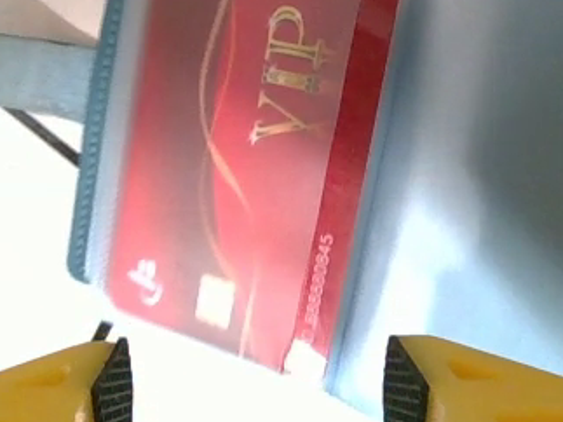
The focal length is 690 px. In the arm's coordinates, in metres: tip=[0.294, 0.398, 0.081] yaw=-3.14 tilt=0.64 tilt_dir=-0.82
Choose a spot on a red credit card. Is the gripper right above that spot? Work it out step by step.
Red credit card: at (264, 47)
Where the gripper would land: (375, 283)
Error right in the image ≈ -0.020 m
Error up in the image ≈ 0.049 m
Image right, in the arm's axes = (cos(yaw), sin(yaw)) = (cos(-3.14), sin(-3.14)) = (-1.000, -0.002)
Image up, in the arm's axes = (-sin(yaw), cos(yaw)) = (0.002, -1.000)
Move = error right × image right + error up × image up = -0.020 × (-1.000, -0.002) + 0.049 × (0.002, -1.000) = (0.020, -0.049) m
Goal = tip + move = (0.294, 0.398) + (0.020, -0.049) = (0.314, 0.349) m
Length of the move = √(0.020² + (-0.049)²) = 0.053 m
Lined up (within 0.02 m)? 0.053 ≥ 0.02, so no
